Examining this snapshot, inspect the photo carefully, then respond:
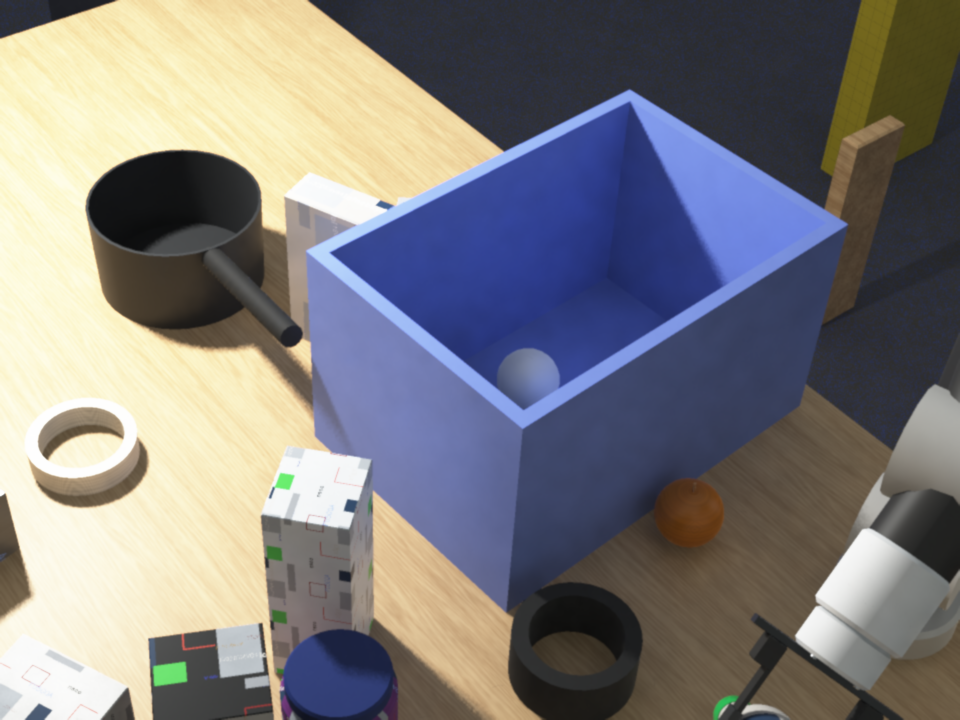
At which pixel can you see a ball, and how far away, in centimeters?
(527, 377), 134.5 centimeters

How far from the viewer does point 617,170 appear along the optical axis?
146.9 centimetres

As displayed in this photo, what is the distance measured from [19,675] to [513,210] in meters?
0.617

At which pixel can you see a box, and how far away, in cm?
(318, 548), 108.6 cm

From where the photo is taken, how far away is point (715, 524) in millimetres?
1286

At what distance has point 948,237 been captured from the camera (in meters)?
3.020

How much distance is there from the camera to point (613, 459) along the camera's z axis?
123.5 cm

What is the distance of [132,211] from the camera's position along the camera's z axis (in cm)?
156.2

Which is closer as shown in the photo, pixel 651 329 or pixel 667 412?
pixel 667 412

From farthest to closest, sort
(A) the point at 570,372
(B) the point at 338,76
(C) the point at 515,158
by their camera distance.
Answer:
(B) the point at 338,76 → (A) the point at 570,372 → (C) the point at 515,158

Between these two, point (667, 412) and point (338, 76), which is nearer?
point (667, 412)

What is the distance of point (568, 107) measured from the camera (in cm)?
329.3

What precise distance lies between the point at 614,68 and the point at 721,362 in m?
2.240

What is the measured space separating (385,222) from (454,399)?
0.191 meters

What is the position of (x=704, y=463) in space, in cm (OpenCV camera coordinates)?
(20.2, 9.3, 136.7)

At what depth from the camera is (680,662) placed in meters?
1.228

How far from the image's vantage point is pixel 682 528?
1.281m

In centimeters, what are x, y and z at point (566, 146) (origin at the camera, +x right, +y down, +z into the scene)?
(7.9, -19.5, 138.8)

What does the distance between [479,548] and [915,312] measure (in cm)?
182.2
